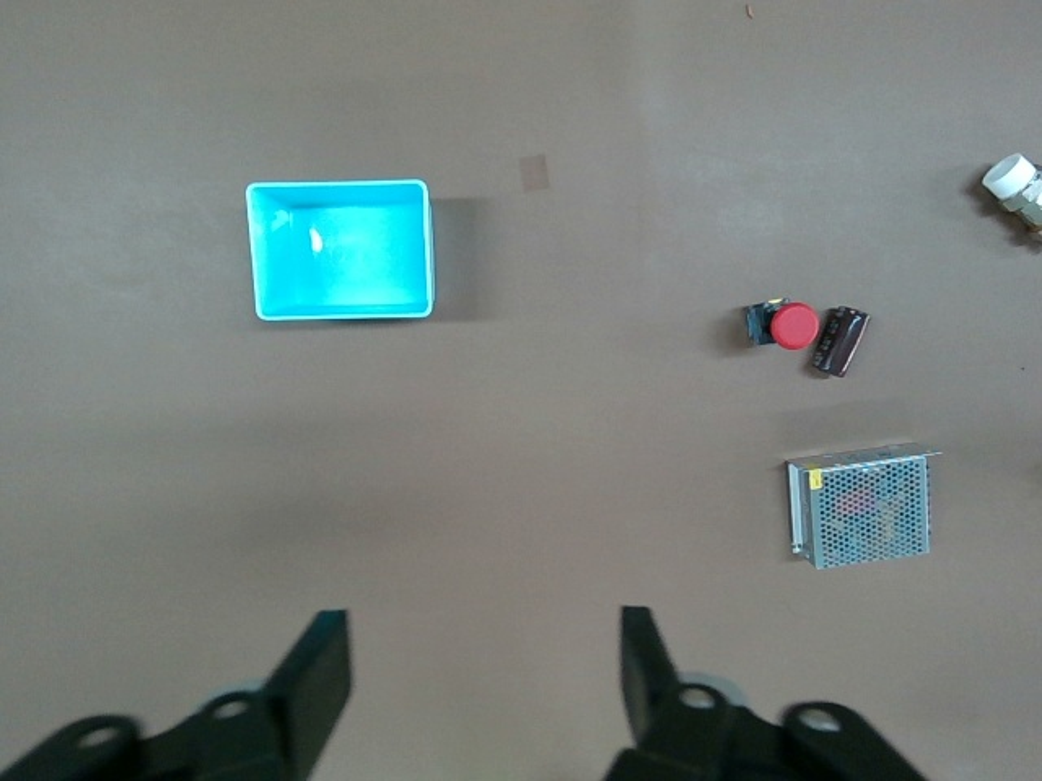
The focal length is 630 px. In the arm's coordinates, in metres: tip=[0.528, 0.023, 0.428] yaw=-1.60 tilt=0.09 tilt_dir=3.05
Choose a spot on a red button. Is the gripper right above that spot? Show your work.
Red button: at (793, 324)
Going straight down, the gripper lands at: (517, 380)
Error right in the image ≈ 0.228 m
Error up in the image ≈ 0.053 m
Image right, in the arm's axes = (cos(yaw), sin(yaw)) = (cos(-1.60), sin(-1.60)) = (-0.029, -1.000)
Image up, in the arm's axes = (-sin(yaw), cos(yaw)) = (1.000, -0.029)
Move = error right × image right + error up × image up = 0.228 × (-0.029, -1.000) + 0.053 × (1.000, -0.029) = (0.046, -0.230) m
Target = tip + move = (0.528, 0.023) + (0.046, -0.230) = (0.574, -0.207) m
Distance to move = √(0.046² + (-0.230)²) = 0.235 m
Lined up (within 0.02 m)? 0.235 ≥ 0.02, so no
